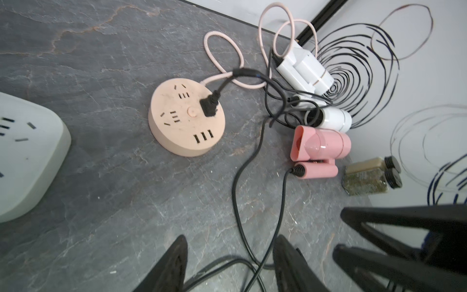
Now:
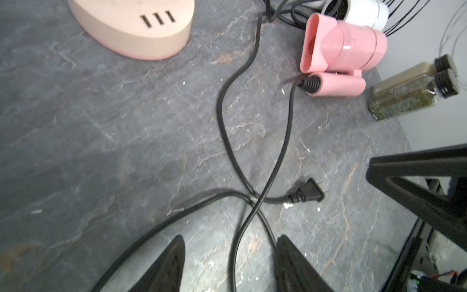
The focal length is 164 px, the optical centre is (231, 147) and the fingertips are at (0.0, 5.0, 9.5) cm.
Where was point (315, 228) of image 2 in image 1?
out of view
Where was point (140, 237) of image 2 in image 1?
out of view
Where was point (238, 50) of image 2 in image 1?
[248, 144]
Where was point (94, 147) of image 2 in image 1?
[152, 222]
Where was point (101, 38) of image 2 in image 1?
[165, 145]
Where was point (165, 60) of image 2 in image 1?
[201, 155]
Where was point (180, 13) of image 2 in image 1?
[216, 131]
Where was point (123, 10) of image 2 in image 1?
[185, 132]
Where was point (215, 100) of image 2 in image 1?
[231, 184]
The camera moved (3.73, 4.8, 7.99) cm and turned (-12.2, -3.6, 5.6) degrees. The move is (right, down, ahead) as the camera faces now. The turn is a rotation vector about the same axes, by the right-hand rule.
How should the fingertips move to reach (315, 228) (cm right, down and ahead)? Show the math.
Match in image 1: out of view, so can't triangulate
Depth by eye ≈ 21.8 cm
Right of the camera ≈ 11.2 cm
Down from the camera ≈ 10.1 cm
From the fingertips = (right, down, depth) - fingertips = (11.2, 10.1, 21.8) - (0.0, 5.0, 9.5) = (11.2, 5.1, 12.3) cm
Between the fingers? no
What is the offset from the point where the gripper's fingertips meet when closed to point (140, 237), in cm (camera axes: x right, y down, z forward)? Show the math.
Match in image 1: out of view, so can't triangulate
Depth by eye ≈ 13.5 cm
Right of the camera ≈ -7.5 cm
Down from the camera ≈ 7.0 cm
From the fingertips = (right, down, depth) - fingertips = (-7.5, 7.0, 13.5) - (0.0, 5.0, 9.5) = (-7.5, 2.0, 4.0) cm
Between the fingers? no
